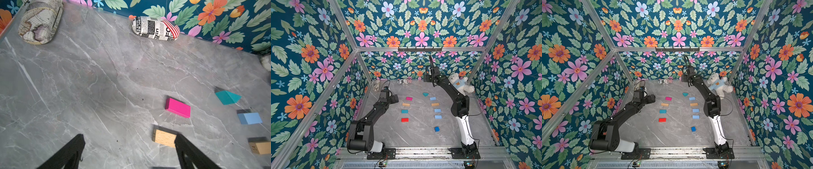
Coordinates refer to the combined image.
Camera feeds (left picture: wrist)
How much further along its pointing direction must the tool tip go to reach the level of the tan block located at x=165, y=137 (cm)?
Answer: Roughly 7.2 cm
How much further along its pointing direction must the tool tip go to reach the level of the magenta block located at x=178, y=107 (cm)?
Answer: Roughly 12.4 cm
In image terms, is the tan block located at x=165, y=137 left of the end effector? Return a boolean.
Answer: False
